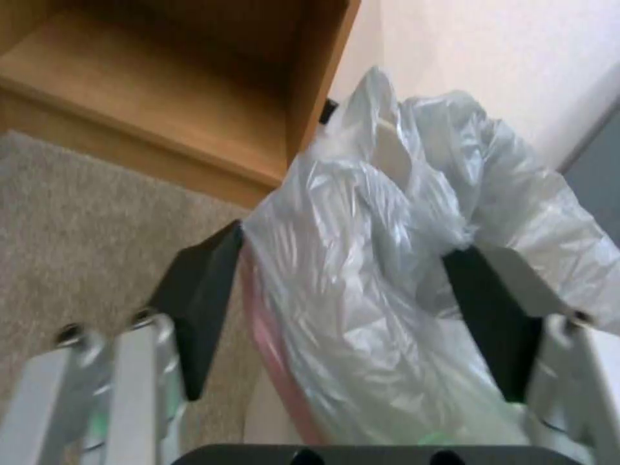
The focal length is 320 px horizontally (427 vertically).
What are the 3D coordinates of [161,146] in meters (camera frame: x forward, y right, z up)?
(0.438, -0.211, 0.089)

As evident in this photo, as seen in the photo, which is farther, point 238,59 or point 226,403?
point 238,59

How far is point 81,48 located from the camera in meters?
0.448

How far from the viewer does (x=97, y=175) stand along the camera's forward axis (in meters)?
0.428

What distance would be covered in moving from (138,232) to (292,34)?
0.417 meters

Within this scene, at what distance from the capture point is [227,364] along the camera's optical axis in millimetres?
386

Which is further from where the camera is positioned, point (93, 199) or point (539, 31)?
point (539, 31)

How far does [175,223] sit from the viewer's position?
0.440 meters

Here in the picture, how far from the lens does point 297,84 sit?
532 millimetres

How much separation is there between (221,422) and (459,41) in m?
0.746

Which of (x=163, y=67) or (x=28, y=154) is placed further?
(x=163, y=67)

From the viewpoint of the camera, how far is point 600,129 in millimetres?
878

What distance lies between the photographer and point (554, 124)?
33.65 inches

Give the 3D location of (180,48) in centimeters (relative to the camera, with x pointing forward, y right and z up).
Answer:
(55.9, -23.5, 24.6)

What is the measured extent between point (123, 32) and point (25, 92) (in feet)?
0.591

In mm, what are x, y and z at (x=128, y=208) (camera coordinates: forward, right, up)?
(422, -248, 23)

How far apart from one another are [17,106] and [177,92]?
0.639 feet

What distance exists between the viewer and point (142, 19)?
559mm

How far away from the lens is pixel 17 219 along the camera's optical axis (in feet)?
1.172

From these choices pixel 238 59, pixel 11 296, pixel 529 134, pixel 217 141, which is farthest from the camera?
pixel 529 134

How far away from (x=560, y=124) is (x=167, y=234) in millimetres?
1003

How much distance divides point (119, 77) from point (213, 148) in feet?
0.512

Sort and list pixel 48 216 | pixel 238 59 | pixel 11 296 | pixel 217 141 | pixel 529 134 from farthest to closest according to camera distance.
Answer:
pixel 529 134, pixel 238 59, pixel 217 141, pixel 48 216, pixel 11 296
